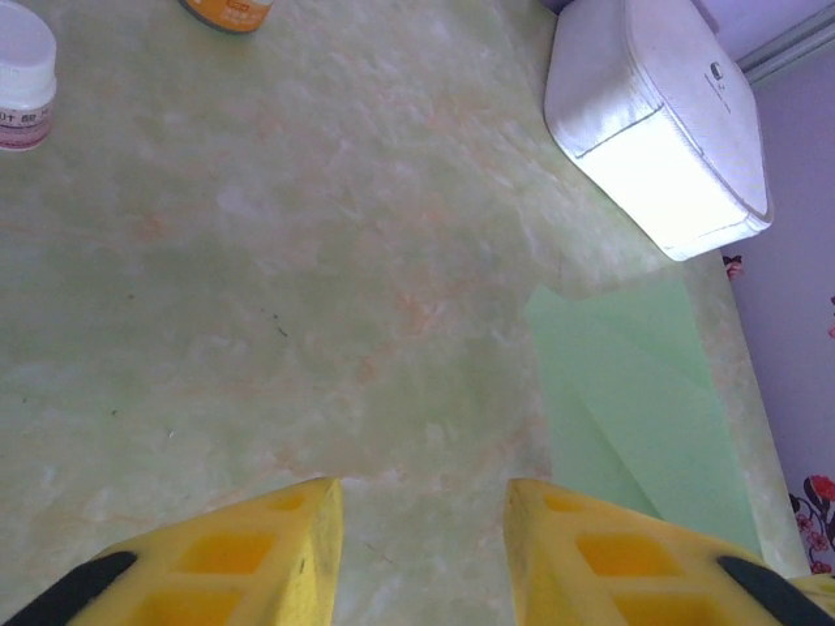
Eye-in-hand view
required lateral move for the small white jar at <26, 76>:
left
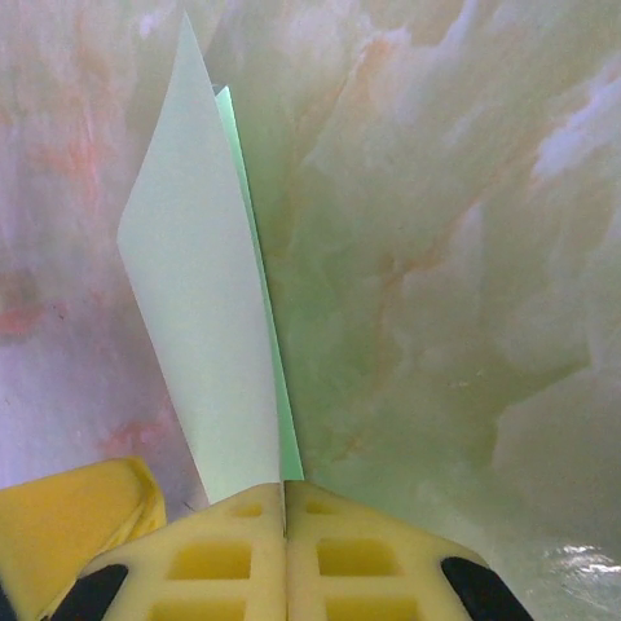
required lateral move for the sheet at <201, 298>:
left
